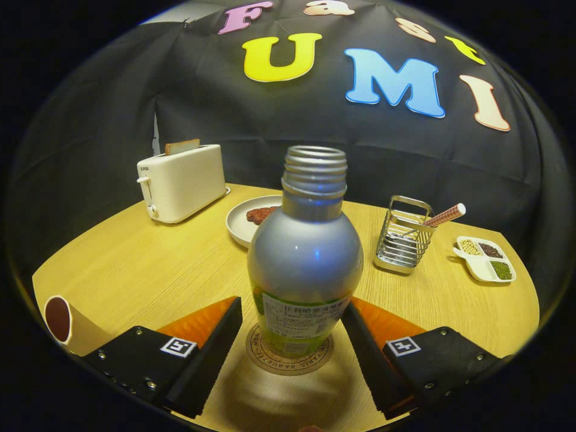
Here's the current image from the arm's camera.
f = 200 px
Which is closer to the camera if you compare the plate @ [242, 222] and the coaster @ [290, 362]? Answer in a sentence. Comparing the plate @ [242, 222] with the coaster @ [290, 362], the nearer to the camera is the coaster.
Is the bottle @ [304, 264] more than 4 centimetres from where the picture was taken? yep
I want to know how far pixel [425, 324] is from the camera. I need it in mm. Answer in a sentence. Along the camera's viewing axis, pixel [425, 324] is 151 millimetres out.
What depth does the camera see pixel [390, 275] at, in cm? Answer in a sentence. Seen from the camera, pixel [390, 275] lies at a depth of 23.6 centimetres.
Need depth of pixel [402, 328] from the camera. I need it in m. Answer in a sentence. The distance between the lens and pixel [402, 328] is 0.078 metres.
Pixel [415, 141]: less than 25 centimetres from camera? nope
